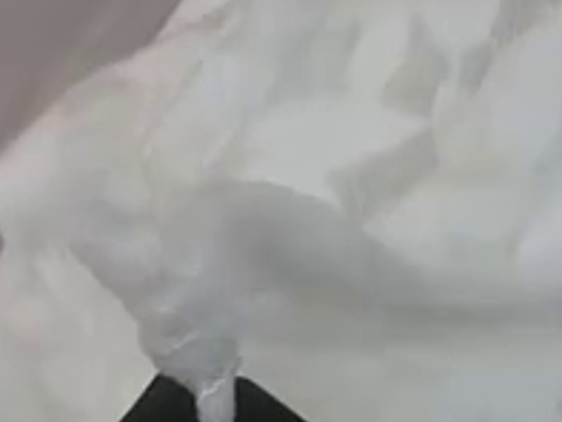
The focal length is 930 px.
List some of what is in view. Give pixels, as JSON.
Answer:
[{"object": "small tuft", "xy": [195, 346]}]

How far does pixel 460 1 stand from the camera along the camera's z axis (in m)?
0.179

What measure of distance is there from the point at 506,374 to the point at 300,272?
3.4cm

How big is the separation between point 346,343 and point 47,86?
0.121 meters

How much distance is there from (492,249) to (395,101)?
0.032m

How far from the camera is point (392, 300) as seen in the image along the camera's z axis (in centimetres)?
14.5

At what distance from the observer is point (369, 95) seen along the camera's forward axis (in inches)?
6.53

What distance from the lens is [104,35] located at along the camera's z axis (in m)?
0.235

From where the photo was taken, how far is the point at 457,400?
0.465 feet

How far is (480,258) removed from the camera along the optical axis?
0.487 ft

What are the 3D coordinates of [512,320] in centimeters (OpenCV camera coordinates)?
(3.4, 1.7, 14.6)

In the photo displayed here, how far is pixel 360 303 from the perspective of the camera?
0.474ft

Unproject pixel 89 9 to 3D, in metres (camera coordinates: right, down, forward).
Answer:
(-0.051, -0.053, 0.241)

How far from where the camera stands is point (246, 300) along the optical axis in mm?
144

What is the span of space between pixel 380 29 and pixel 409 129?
23 millimetres
